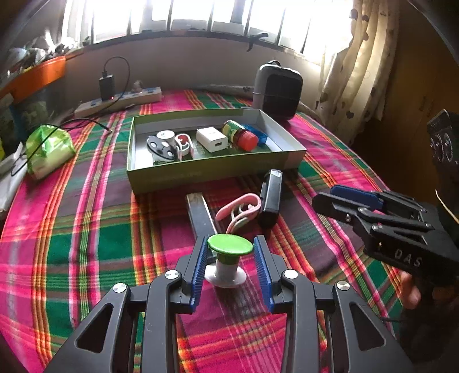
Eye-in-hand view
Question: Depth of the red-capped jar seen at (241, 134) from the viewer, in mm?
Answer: ~253mm.

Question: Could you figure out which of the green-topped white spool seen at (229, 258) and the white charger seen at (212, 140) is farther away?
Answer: The white charger.

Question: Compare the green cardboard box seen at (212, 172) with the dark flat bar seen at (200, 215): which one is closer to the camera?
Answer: The dark flat bar.

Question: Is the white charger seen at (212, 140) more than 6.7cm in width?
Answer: No.

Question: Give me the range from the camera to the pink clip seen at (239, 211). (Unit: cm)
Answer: ~17.3cm.

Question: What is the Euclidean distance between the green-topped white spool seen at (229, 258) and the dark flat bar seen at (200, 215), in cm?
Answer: ~6.3cm.

